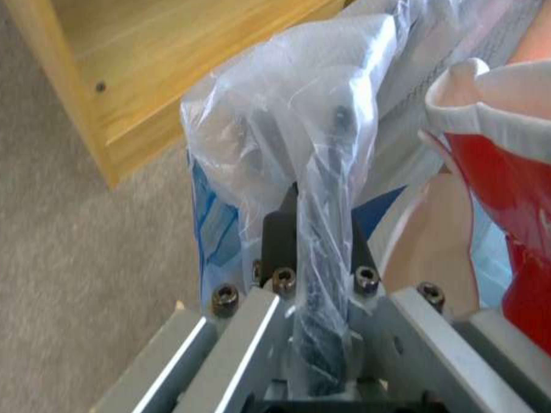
Compute the norm of the vector from pixel 141,283 to pixel 101,128. In metres, please. Tell me briefly.
My estimate is 0.178 metres.

Compute the norm of the vector from pixel 187,197 to pixel 106,196. In metres, please. Tell me briefly.
My estimate is 0.126 metres.

Compute the norm of the vector from pixel 39,309 to pixel 10,323. In metres, please. Tell me briefly.
My estimate is 0.034 metres.

In this image, is pixel 10,323 over 0.81 metres away from the camera?
No

